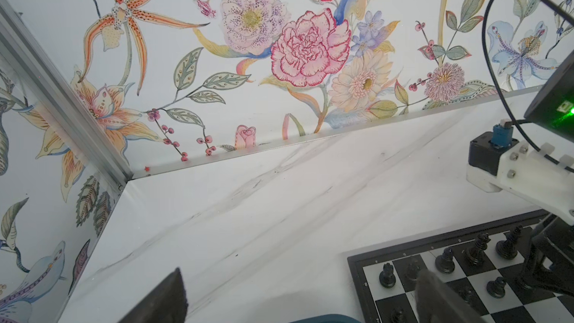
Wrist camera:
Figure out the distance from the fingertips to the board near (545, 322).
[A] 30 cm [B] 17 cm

[A] 30 cm

